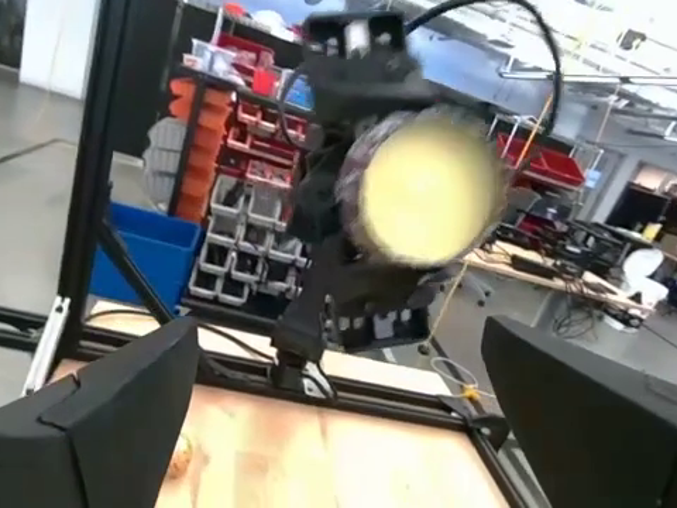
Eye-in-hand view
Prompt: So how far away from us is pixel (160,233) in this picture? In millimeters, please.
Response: ~2415 millimeters

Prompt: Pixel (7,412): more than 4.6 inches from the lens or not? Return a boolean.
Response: false

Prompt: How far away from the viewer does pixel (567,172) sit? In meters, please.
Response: ~5.114 meters

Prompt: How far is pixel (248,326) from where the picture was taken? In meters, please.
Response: ~2.238 meters

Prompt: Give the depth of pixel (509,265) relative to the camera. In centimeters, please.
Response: ~269.8 centimeters

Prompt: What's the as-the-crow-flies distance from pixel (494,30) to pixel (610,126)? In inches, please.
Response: ~64.4 inches

